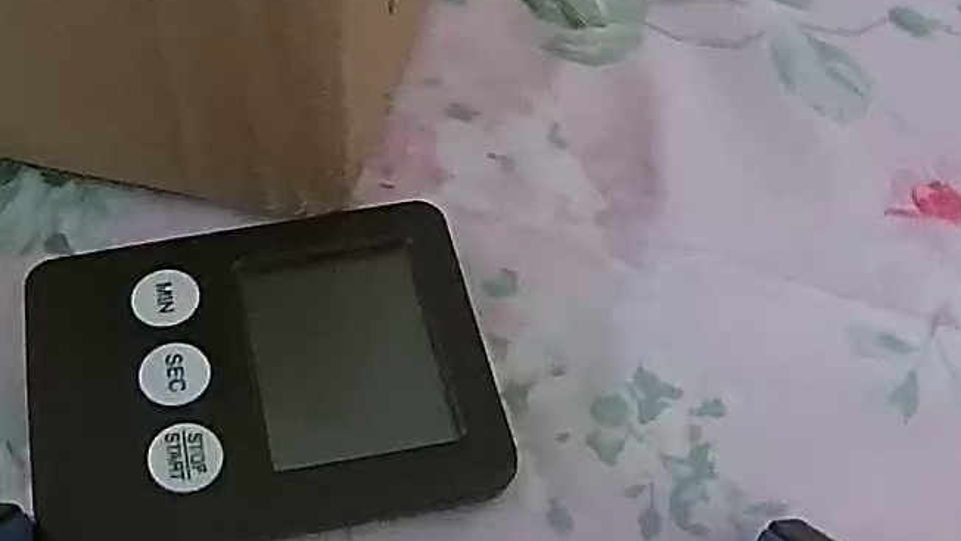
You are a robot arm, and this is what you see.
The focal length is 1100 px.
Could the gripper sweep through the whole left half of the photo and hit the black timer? Yes.
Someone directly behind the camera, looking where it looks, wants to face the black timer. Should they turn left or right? Left.
